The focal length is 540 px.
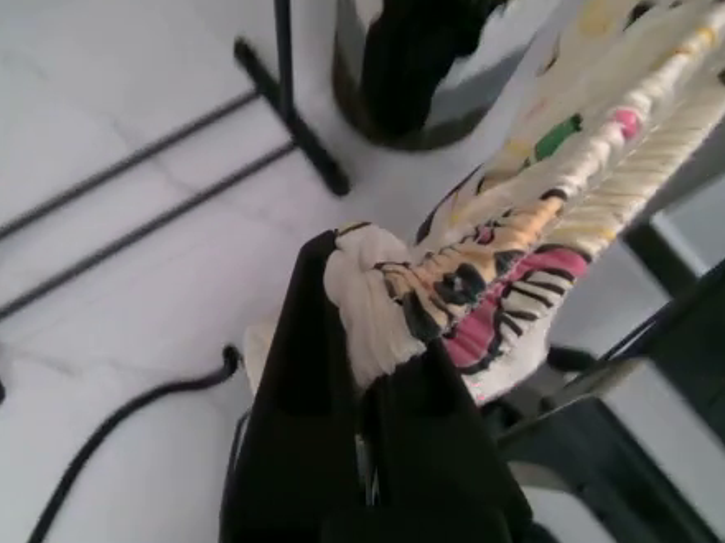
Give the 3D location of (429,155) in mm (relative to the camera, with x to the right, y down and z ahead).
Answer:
(126, -226, 1067)

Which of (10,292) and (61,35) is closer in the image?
(10,292)

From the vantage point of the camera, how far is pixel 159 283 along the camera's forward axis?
3.041 feet

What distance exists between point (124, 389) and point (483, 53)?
0.750m

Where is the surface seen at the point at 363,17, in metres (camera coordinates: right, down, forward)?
(0.000, -0.351, 0.738)

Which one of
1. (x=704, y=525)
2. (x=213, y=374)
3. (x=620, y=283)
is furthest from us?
(x=620, y=283)

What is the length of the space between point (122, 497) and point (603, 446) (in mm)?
712

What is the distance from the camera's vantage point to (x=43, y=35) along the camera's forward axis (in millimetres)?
1071

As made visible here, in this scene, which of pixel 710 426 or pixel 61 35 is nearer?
pixel 710 426

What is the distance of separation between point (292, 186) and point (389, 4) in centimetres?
48.1

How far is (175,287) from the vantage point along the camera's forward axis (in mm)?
929

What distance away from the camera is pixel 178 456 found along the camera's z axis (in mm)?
842

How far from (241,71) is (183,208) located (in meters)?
0.332

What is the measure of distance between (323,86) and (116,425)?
75.7 cm

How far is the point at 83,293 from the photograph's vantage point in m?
0.905

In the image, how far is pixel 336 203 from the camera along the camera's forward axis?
1016 millimetres

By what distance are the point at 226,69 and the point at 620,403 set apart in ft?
3.158

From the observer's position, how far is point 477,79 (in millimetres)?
802

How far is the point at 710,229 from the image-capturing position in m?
0.890

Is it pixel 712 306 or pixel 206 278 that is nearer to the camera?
pixel 712 306

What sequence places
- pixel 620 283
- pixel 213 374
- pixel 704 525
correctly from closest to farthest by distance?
pixel 704 525 < pixel 213 374 < pixel 620 283

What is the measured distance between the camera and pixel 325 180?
1.007m

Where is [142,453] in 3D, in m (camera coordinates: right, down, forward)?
(-0.357, 0.297, 0.835)
